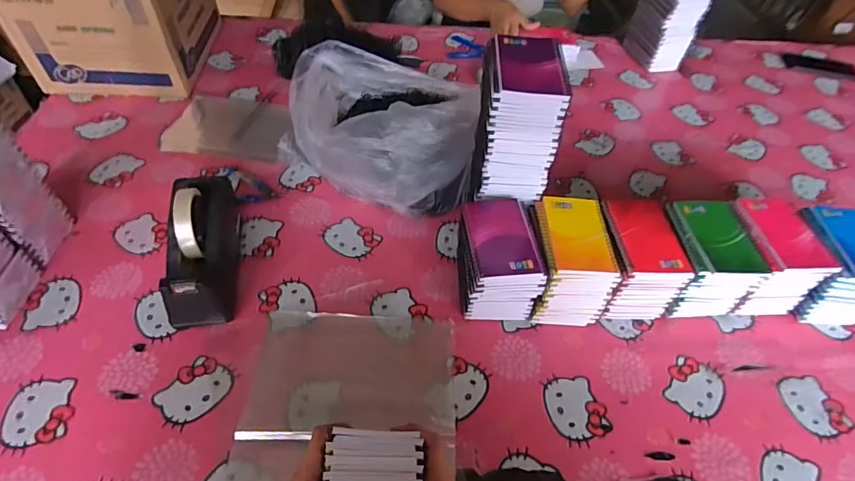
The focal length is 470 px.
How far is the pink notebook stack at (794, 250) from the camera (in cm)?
68.9
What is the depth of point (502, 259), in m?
0.608
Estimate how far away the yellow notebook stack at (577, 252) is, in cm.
66.2
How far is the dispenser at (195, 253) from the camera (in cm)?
64.5
